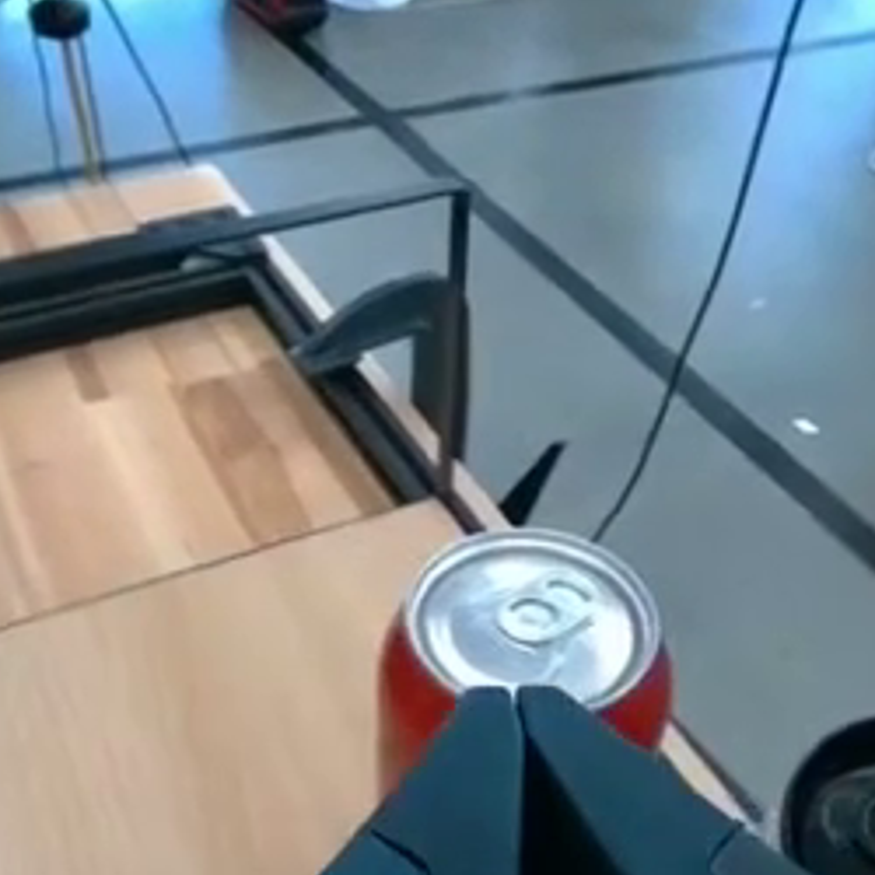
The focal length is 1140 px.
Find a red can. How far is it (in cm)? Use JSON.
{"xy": [523, 614], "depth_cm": 24.5}
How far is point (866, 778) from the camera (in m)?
0.179
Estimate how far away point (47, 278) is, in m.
0.633
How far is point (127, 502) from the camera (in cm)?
52.2
